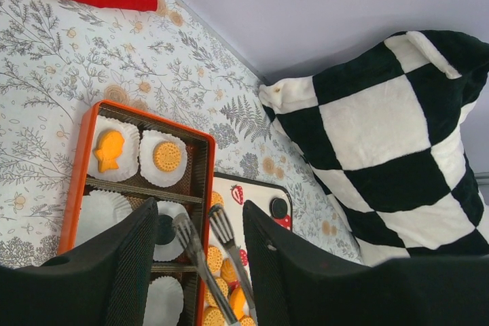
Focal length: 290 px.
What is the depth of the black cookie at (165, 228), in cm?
43.5
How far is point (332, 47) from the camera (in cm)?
57.7
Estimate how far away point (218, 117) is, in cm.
57.5
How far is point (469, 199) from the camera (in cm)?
62.9
